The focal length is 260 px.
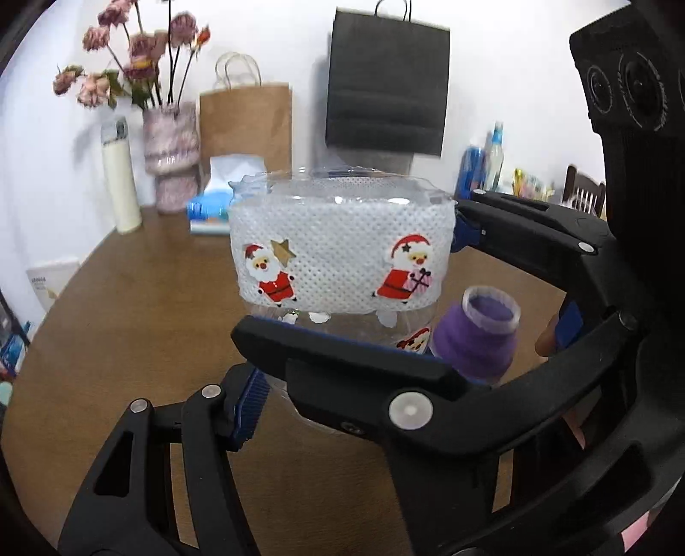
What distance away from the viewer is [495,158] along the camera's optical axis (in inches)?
25.15

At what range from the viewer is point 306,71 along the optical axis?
46.5 cm

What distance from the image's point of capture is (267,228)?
7.2cm

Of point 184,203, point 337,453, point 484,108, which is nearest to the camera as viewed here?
point 337,453

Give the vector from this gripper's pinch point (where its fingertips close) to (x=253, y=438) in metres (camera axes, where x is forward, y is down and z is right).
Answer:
(0.023, 0.085, -0.062)

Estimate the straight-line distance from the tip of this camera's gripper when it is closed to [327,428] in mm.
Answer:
89

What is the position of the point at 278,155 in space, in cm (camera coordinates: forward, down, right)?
(50.9, -24.5, -12.9)

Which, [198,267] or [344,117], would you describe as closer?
[198,267]

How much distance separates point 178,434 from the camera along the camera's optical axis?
0.193ft

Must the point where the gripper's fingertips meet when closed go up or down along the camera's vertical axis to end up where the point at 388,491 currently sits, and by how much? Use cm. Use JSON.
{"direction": "down", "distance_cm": 11.1}

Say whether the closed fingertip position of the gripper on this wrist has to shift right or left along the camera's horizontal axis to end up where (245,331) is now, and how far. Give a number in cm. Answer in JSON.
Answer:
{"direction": "left", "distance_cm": 2.3}

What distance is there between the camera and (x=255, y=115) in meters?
0.457

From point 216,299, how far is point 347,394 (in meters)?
0.266

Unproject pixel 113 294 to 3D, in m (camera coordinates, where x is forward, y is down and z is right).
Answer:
(0.252, 0.030, -0.300)

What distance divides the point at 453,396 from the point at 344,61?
0.545 metres

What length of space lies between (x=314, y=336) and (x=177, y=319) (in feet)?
0.824

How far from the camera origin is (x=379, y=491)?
12.8 centimetres

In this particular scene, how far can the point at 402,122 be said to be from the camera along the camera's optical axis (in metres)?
0.463

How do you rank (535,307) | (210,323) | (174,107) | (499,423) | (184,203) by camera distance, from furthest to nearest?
(184,203) > (174,107) > (535,307) > (210,323) > (499,423)

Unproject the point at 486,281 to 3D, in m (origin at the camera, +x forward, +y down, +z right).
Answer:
(0.347, 0.015, 0.215)

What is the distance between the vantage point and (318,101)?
0.514m

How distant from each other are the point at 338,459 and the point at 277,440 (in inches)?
1.77

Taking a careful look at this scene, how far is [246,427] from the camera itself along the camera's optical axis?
2.69 inches

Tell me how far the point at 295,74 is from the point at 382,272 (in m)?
0.597

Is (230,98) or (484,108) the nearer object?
(230,98)

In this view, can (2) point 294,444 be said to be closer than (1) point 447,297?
Yes

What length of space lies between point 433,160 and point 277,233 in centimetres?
71.7
